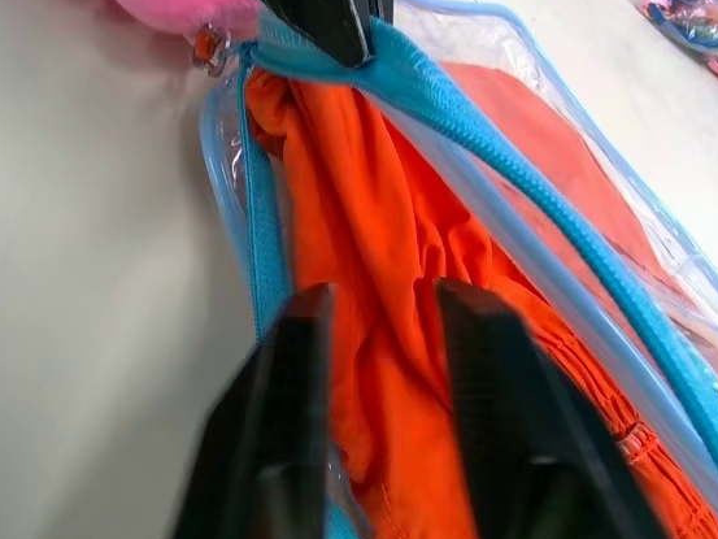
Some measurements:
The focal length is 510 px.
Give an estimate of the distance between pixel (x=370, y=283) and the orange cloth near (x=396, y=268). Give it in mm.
8 millimetres
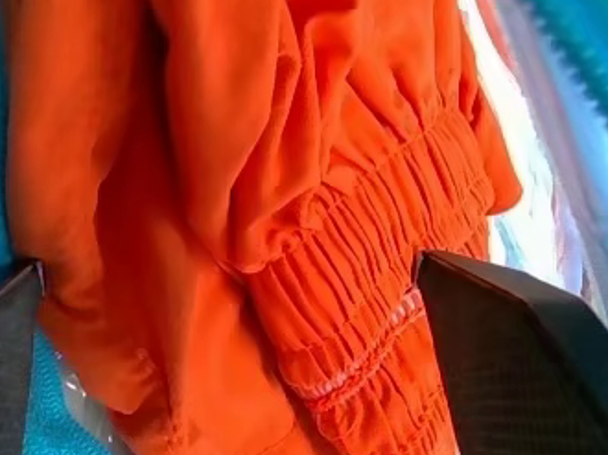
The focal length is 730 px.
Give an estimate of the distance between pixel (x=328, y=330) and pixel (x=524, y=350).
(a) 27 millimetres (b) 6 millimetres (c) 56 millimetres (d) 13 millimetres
c
